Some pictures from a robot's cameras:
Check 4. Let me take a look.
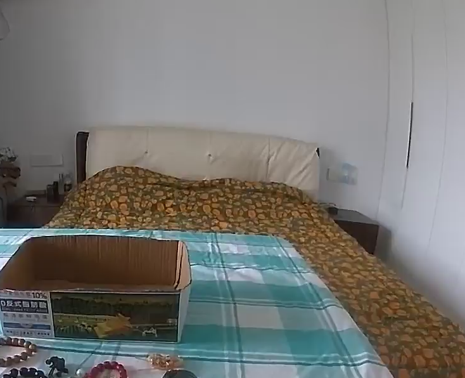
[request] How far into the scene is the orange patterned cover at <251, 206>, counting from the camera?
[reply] 2.50 m.
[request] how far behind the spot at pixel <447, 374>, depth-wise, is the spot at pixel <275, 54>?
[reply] 1.78 m.
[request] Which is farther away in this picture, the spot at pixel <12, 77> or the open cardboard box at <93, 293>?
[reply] The spot at pixel <12, 77>.
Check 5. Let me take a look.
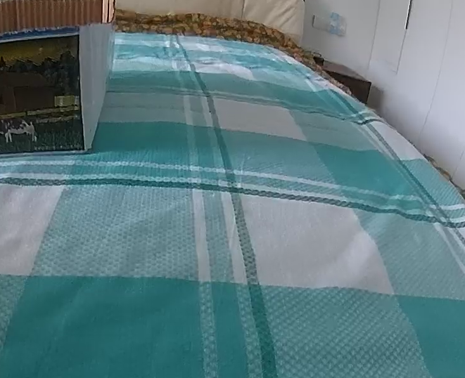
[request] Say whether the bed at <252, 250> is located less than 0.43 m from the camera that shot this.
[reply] Yes.
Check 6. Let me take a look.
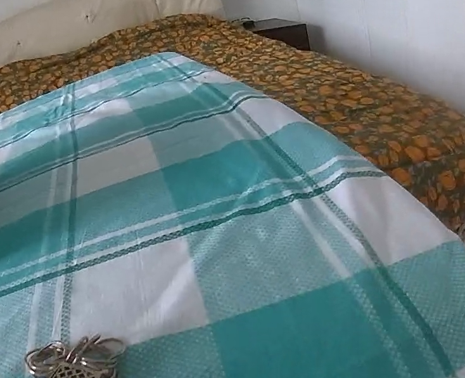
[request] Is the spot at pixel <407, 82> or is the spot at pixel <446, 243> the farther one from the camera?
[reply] The spot at pixel <407, 82>.
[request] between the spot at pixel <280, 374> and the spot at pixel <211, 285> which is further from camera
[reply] The spot at pixel <211, 285>.
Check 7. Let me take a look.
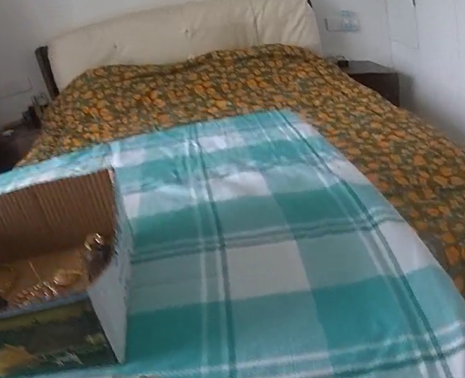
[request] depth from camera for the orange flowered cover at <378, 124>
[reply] 1.46 m.
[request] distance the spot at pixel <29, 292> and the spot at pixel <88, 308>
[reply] 0.17 m.
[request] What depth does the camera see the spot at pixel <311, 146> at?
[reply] 0.62 m.
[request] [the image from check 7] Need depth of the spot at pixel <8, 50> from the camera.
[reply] 2.17 m.
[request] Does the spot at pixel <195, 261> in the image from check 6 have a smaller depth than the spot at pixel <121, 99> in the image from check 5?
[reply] Yes.
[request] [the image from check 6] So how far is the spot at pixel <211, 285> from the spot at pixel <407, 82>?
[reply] 2.14 m.
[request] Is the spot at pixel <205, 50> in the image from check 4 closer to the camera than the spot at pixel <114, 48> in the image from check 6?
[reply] No.
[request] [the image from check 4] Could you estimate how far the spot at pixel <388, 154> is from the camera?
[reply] 3.03 m.
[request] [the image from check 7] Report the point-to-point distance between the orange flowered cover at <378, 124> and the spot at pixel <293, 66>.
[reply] 0.85 m.
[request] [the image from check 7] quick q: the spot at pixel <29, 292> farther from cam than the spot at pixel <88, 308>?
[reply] Yes.
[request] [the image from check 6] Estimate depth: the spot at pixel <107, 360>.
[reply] 0.17 m.
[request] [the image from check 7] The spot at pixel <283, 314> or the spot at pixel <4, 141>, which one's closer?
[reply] The spot at pixel <283, 314>.
